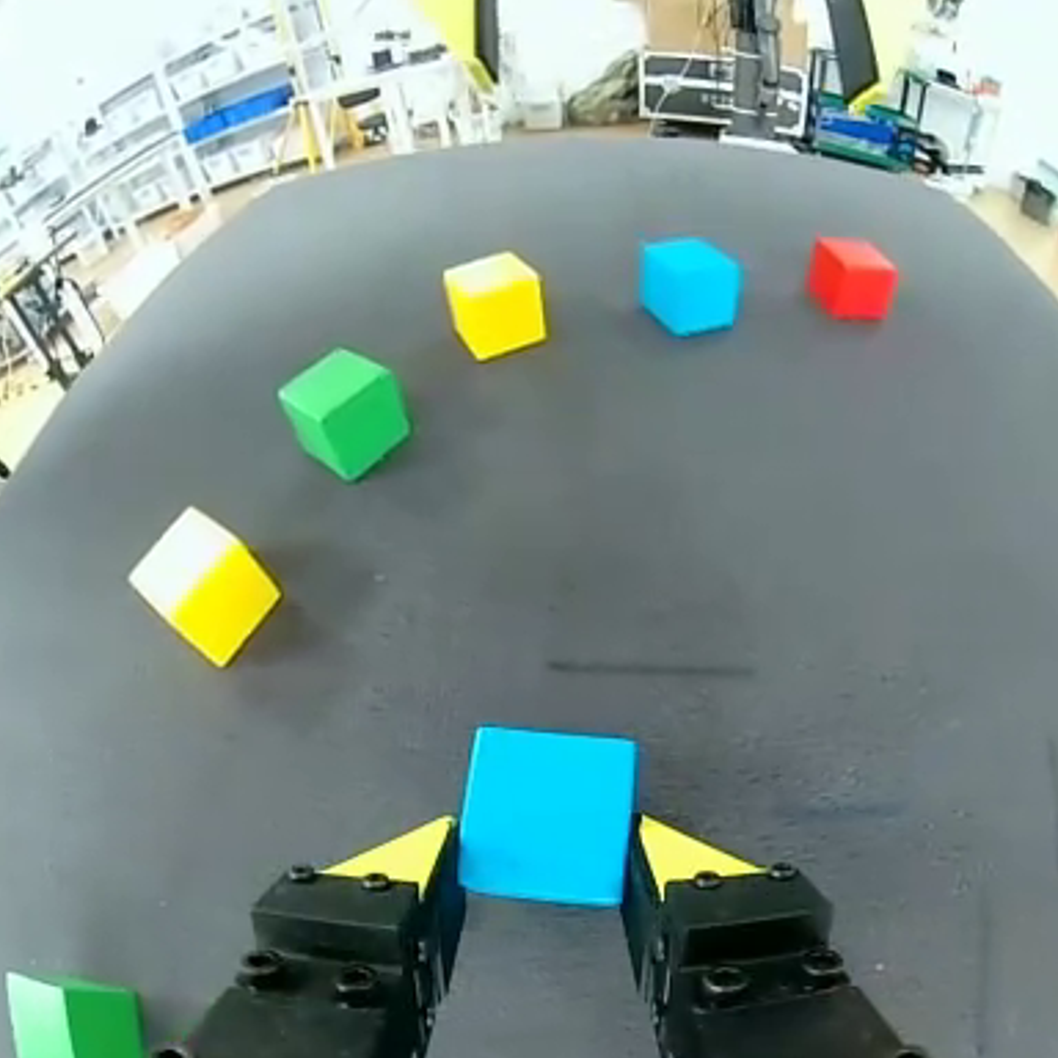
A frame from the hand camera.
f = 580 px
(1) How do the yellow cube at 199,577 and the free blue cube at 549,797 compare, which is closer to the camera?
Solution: the free blue cube
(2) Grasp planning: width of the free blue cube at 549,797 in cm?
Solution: 2.9 cm
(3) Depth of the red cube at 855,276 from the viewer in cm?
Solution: 20.5 cm
